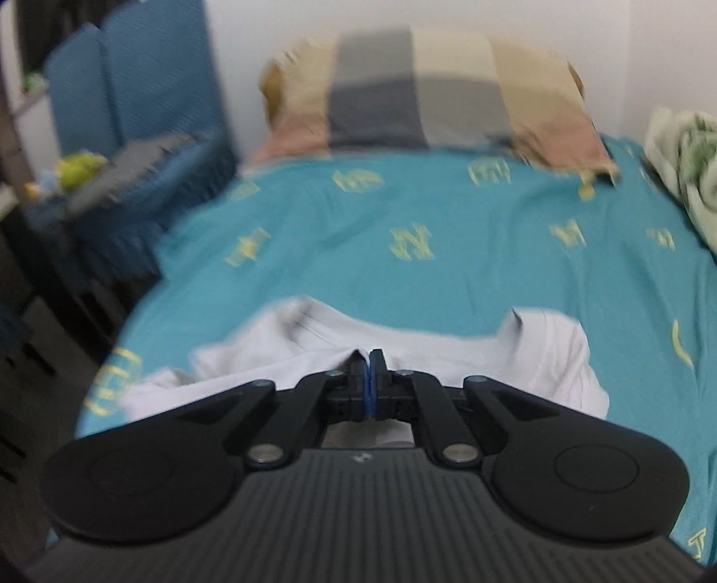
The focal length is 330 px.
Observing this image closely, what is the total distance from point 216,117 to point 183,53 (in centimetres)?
24.4

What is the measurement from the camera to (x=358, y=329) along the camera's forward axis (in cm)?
26.4

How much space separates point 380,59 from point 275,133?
0.269 m

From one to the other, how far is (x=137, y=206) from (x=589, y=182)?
88.6 centimetres

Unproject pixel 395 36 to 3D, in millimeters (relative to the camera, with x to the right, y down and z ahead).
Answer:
(69, -534, 592)

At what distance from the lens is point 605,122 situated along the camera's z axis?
773 millimetres

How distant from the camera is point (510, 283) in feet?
0.972

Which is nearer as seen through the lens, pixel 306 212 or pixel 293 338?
pixel 293 338

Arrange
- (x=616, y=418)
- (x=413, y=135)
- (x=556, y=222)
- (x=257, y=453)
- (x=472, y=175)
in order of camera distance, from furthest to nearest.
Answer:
1. (x=413, y=135)
2. (x=472, y=175)
3. (x=556, y=222)
4. (x=616, y=418)
5. (x=257, y=453)

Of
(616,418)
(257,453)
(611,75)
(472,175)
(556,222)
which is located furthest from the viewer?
(611,75)

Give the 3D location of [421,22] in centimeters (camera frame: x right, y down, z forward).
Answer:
(14.7, -67.0, 67.0)

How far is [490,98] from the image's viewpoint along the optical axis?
54.2cm

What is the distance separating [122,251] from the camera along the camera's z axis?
649 mm

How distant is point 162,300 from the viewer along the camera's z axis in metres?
0.322

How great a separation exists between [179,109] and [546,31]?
1.090 metres

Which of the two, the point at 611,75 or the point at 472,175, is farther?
the point at 611,75

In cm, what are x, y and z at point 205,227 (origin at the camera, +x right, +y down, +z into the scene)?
(-22.2, -7.3, 42.2)

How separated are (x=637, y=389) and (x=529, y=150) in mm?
458

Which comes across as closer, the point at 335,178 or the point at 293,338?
the point at 293,338

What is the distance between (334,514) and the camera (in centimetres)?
4.1

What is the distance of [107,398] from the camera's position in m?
0.238

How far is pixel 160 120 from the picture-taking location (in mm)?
791

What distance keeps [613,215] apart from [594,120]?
2.159ft
